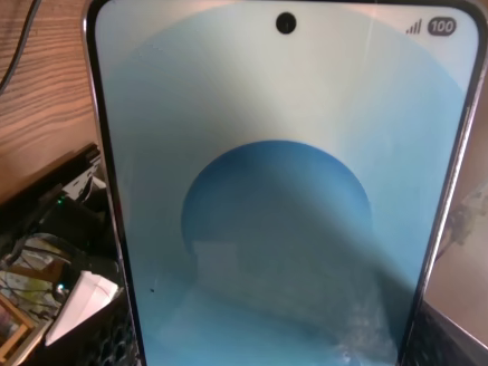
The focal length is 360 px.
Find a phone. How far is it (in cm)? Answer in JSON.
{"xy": [286, 96], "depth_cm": 6.8}
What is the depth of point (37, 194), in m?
0.429
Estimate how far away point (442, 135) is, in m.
0.071
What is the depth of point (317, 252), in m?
0.082
